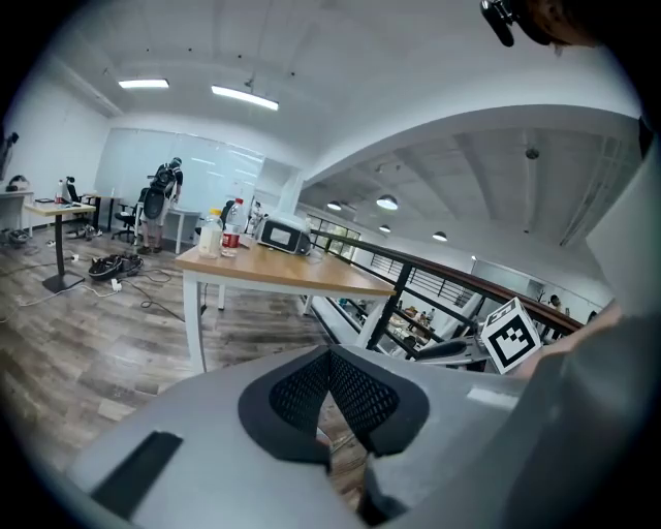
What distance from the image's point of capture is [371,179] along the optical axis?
505.7cm

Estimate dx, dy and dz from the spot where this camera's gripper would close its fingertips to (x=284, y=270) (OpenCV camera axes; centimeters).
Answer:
(-19.6, -3.9, 52.1)

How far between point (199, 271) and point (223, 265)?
81mm

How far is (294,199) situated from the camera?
12.205 feet

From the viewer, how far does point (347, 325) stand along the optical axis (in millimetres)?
1686

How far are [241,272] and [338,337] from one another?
1242mm

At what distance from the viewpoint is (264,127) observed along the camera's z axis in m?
2.796

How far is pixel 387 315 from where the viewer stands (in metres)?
1.152

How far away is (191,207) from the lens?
103.66 inches

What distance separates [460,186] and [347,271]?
4.784m

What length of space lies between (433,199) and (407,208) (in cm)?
152.5

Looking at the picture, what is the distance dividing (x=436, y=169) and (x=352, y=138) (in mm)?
2766

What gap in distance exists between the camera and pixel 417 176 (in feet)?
12.402

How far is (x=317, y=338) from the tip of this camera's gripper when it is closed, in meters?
1.495

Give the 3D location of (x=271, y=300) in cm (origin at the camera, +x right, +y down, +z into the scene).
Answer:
(-74.5, 42.4, 188.8)

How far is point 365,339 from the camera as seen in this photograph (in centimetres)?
94.5

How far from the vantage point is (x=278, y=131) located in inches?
116.07

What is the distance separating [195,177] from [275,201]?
2.820m

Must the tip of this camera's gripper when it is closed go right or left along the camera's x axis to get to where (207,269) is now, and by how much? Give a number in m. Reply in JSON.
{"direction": "left", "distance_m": 0.400}

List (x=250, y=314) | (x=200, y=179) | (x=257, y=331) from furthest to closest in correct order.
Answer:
(x=200, y=179), (x=250, y=314), (x=257, y=331)

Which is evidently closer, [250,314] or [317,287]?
[317,287]

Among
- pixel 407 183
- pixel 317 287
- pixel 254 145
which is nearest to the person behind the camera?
pixel 317 287

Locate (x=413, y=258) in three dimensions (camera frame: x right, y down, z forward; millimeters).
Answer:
(594, -56, 1036)

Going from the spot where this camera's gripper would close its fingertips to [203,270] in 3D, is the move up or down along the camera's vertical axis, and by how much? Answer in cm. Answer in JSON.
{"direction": "up", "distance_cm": 4.2}

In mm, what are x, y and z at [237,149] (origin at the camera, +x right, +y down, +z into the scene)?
(-2110, -2670, 2751)

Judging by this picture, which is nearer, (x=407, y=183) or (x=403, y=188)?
(x=407, y=183)

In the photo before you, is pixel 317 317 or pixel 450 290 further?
pixel 450 290
